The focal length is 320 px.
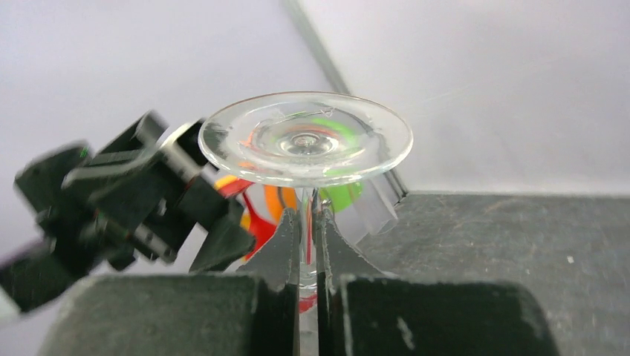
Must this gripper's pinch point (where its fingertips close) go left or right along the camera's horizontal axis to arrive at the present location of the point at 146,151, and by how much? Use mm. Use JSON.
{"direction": "left", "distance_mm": 126}

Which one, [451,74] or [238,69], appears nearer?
[451,74]

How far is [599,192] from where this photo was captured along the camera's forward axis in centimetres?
52.0

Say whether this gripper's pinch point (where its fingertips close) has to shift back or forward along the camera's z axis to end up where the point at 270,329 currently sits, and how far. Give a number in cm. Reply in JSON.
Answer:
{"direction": "back", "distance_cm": 10.8}

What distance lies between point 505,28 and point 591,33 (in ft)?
0.370

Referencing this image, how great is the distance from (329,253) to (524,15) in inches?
22.34

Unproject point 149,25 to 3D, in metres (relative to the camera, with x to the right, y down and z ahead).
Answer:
(-0.368, -0.346, 0.716)

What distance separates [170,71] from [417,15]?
544 millimetres

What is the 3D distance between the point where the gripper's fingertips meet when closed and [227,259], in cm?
12.4

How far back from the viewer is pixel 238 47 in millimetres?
799

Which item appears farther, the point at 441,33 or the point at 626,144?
the point at 441,33

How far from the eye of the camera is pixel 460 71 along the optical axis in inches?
24.16

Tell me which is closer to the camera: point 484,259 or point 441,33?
point 484,259

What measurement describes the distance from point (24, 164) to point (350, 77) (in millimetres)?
745

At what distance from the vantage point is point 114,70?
0.684 metres

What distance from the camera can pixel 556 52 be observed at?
476 mm

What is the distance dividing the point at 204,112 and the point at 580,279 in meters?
0.754

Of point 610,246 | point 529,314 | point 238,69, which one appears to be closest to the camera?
point 529,314

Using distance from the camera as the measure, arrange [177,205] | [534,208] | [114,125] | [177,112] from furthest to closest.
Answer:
[177,112], [114,125], [534,208], [177,205]

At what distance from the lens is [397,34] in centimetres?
67.5

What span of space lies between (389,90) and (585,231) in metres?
0.481

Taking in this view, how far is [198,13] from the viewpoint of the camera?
762 mm

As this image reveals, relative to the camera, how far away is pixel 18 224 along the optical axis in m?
0.598

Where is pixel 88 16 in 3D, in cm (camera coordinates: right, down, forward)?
(-47.2, -34.1, 66.8)

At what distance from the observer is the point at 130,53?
0.698 meters

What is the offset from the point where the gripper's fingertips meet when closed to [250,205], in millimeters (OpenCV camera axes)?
(-84, 19, 292)

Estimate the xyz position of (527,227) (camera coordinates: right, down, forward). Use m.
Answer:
(0.365, 0.082, 0.542)
